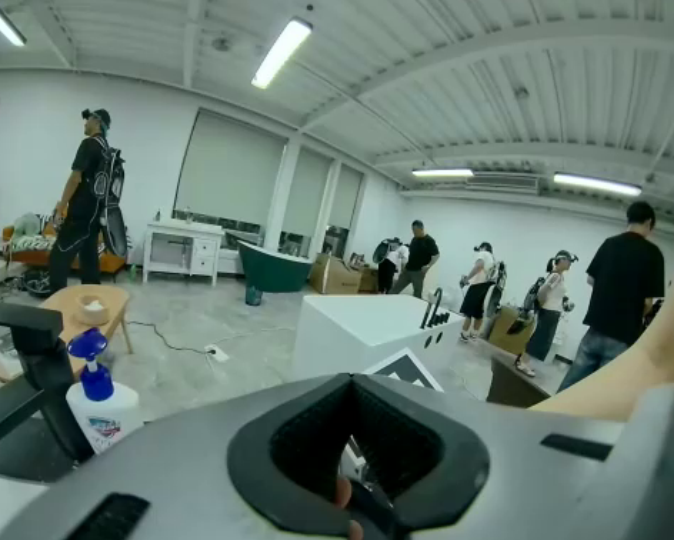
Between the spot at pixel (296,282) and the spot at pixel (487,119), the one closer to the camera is the spot at pixel (487,119).
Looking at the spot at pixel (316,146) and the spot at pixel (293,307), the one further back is the spot at pixel (316,146).
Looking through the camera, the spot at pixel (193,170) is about 285 cm away.
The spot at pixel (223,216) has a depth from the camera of 334 cm.
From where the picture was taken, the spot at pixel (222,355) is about 148 cm away.
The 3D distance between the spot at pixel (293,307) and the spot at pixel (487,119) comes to 345 cm.
